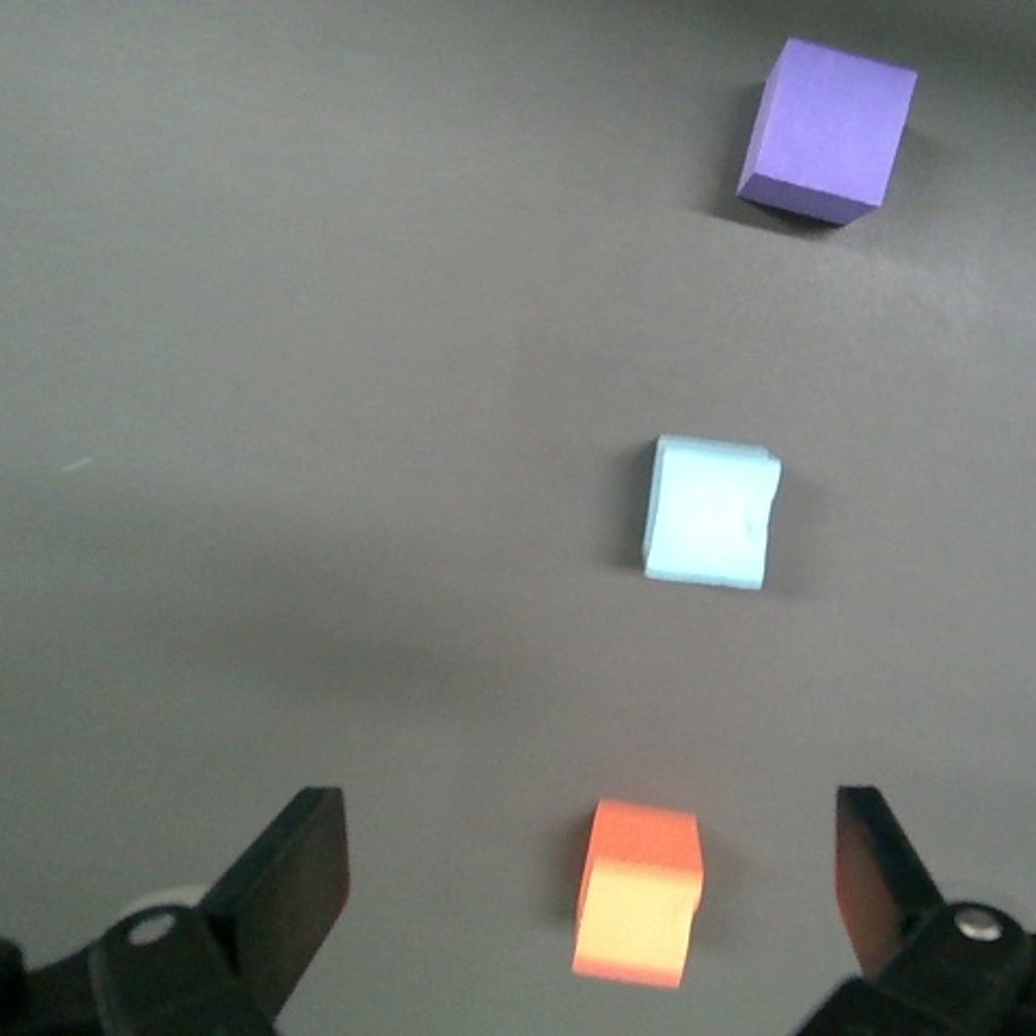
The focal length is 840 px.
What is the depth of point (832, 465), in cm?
45.8
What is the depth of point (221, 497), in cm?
45.9
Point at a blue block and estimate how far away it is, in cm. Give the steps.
Position in the image: (713, 486)
Opposite edges: (651, 505), (766, 521)
Size in pixels = √((766 - 651)² + (521 - 505)²) = 116 px
Actual size ≈ 5.6 cm
Depth = focal length × actual size / size in pixels = 840 × 5.6 / 116 = 40.6 cm
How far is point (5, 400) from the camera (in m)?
0.448
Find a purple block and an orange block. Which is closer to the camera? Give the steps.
Purple block: at (832, 113), depth ≈ 37.0 cm
Orange block: at (639, 890), depth ≈ 43.9 cm
Compare the depths: 37.0 < 43.9
Answer: purple block
